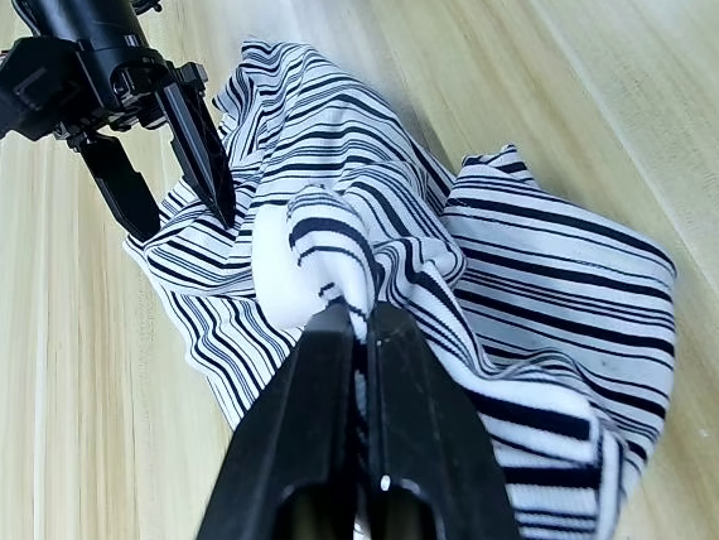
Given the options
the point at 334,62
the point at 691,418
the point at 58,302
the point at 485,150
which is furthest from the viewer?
the point at 58,302

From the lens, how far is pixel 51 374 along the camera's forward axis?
0.371 m

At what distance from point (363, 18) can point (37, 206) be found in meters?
0.445

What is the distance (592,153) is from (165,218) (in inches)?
9.66

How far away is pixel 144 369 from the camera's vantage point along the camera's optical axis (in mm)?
307

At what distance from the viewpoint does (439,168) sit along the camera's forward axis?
21.3 centimetres

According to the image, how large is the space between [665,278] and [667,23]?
0.427 ft

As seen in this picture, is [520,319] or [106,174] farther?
[106,174]

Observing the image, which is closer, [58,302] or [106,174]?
[106,174]

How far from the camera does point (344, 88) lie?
0.228 meters

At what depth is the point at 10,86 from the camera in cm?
16.8

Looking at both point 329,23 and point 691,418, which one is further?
point 329,23

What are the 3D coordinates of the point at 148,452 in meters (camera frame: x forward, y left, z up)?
(0.281, 0.155, -0.135)

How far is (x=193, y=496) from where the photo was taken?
0.818 ft

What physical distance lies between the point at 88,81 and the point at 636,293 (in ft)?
0.855

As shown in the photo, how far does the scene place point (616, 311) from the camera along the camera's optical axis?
0.140 metres

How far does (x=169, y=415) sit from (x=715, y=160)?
0.349 m

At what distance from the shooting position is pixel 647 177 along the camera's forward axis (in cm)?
16.9

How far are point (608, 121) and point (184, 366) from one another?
305 millimetres

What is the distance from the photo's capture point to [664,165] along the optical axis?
0.546 ft

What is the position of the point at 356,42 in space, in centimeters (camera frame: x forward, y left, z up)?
(28.4, 0.2, 16.2)

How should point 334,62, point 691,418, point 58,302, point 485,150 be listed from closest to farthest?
point 691,418
point 485,150
point 334,62
point 58,302

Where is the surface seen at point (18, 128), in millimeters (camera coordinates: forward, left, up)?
(180, 153, 63)
